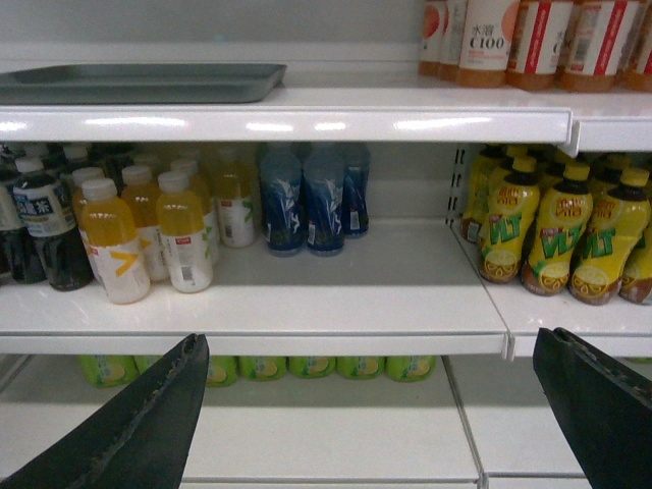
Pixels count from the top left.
depth from camera for the spot at x=470, y=30
Don't use digits. -> Twenty-one inches
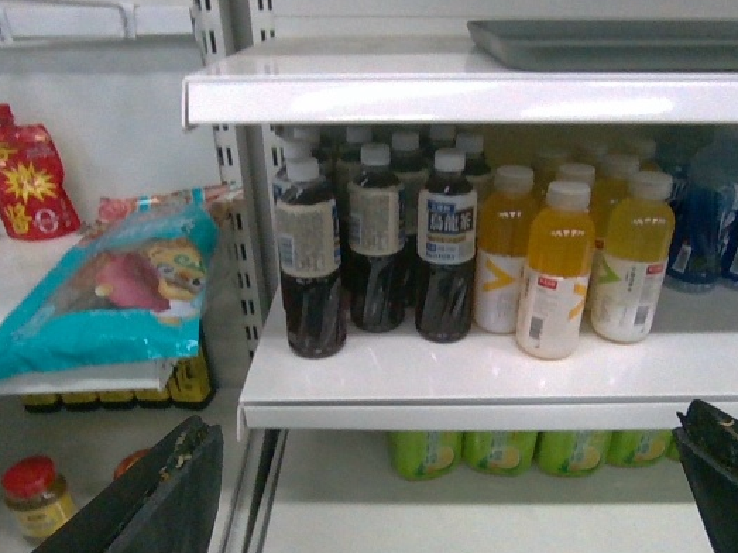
depth from camera for the spot at x=357, y=416
Don't use digits. -> Twenty-two inches
